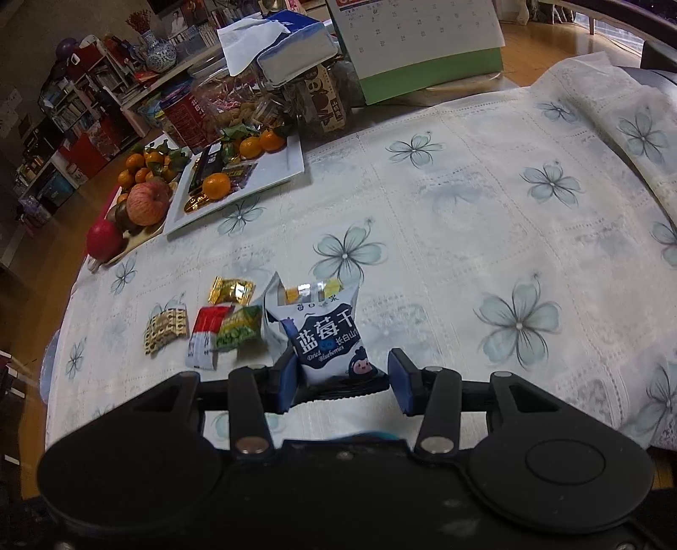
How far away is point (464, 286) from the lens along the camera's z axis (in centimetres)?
26.7

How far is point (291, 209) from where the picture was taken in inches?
15.20

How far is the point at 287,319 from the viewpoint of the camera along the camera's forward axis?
0.14m

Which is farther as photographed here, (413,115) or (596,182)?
(413,115)

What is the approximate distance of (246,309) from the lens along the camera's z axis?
300mm

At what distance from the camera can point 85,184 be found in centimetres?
214.6

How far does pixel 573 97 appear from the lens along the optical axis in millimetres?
328

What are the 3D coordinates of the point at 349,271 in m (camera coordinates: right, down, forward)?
(0.002, -0.006, 0.314)

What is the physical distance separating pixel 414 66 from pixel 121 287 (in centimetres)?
59.0

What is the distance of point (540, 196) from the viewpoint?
0.29 metres

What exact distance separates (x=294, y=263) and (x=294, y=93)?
10.38 inches

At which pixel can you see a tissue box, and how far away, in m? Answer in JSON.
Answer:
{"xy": [291, 47], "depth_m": 0.316}

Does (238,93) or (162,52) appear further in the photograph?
(162,52)

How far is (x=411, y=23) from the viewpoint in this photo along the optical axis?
342 mm

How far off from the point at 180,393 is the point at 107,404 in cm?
39.4

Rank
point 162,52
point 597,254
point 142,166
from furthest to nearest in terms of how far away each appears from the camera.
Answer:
point 162,52 > point 142,166 > point 597,254

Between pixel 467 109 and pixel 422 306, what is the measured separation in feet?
1.10

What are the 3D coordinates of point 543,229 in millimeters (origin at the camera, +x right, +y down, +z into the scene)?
(195, -48, 268)
